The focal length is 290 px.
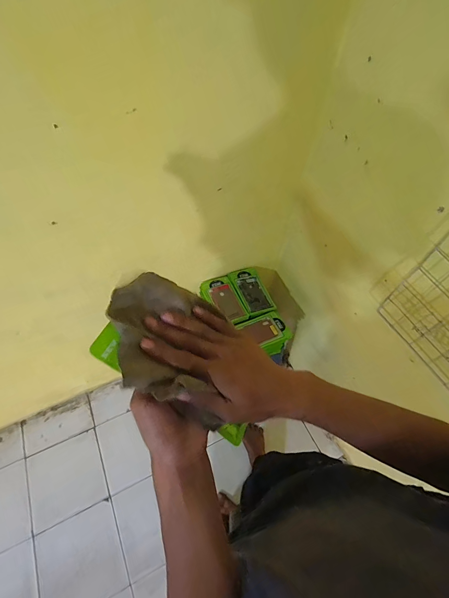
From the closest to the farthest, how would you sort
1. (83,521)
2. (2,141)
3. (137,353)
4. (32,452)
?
(137,353)
(2,141)
(83,521)
(32,452)

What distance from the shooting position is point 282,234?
3.715 ft

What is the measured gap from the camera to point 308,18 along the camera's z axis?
0.65 metres

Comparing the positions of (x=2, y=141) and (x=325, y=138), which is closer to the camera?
(x=2, y=141)

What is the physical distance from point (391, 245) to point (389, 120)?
27.6 cm

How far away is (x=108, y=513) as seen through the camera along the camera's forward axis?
118.9 cm

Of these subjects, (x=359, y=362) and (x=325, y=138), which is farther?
(x=359, y=362)

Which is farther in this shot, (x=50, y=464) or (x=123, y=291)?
(x=50, y=464)

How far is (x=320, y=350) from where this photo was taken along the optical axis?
3.909 ft

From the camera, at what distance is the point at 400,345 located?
31.60 inches

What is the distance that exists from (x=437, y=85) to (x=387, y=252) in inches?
13.48

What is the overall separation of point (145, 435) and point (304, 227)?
882 millimetres

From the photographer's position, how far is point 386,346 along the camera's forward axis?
0.85m

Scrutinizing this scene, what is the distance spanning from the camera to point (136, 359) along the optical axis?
11.68 inches

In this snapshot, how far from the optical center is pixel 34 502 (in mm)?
1159

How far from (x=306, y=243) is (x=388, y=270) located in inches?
13.11

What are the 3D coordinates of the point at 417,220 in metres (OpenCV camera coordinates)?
(0.424, -0.173, 0.645)

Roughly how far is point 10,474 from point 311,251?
158.3cm

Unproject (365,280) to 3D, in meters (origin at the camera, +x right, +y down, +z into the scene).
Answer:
(0.401, -0.053, 0.837)

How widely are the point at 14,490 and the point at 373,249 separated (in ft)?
5.57

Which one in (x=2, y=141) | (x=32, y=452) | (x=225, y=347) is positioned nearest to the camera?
(x=225, y=347)

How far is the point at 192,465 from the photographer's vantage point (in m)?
0.32

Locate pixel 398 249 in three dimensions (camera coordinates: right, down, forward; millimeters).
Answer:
(423, -120, 713)
